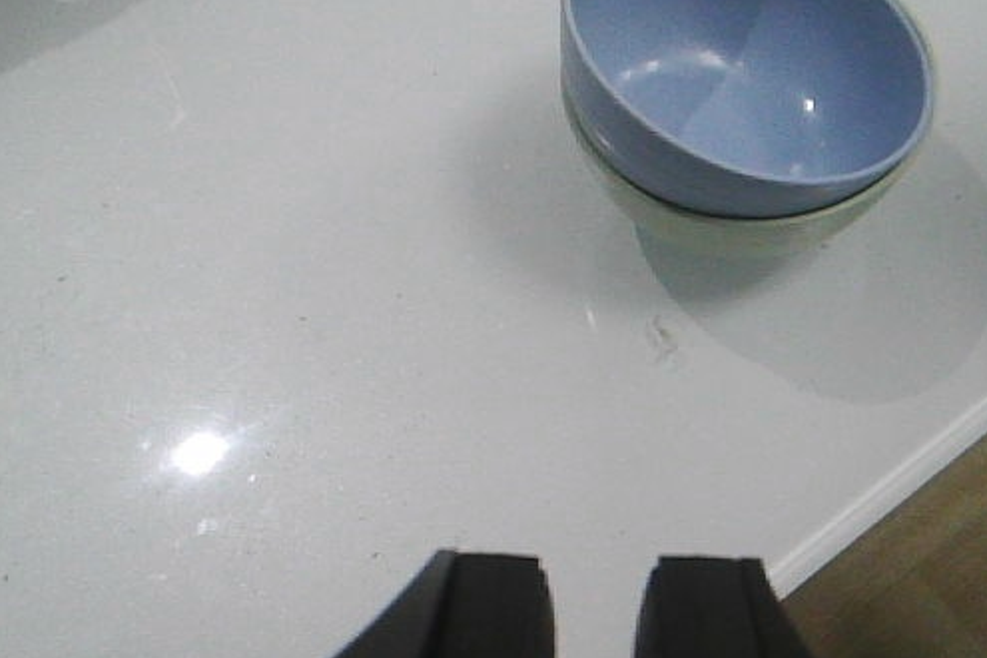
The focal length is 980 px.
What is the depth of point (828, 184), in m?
0.308
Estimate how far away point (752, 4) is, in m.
0.390
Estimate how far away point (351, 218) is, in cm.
39.8
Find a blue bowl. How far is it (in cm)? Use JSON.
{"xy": [738, 88], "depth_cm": 39.5}
